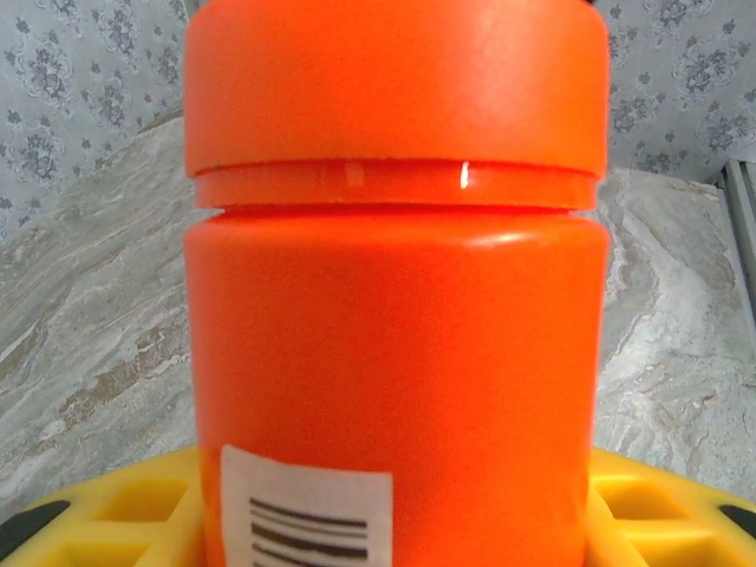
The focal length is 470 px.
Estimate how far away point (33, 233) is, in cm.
46.5
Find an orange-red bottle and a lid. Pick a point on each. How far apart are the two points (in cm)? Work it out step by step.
Orange-red bottle: pixel (395, 278), depth ~ 4.4 cm
Lid: pixel (500, 82), depth ~ 4.4 cm
Offset in the image plane ~ 2.1 cm
Depth offset = 4.4 - 4.4 = 0.0 cm
Straight-line distance = sqrt(offset in the image plane**2 + depth offset**2) = sqrt(2.1**2 + 0.0**2) = 2.1 cm
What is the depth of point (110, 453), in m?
0.32
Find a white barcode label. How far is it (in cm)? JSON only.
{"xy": [287, 514], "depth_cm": 5.1}
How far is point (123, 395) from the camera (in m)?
0.35
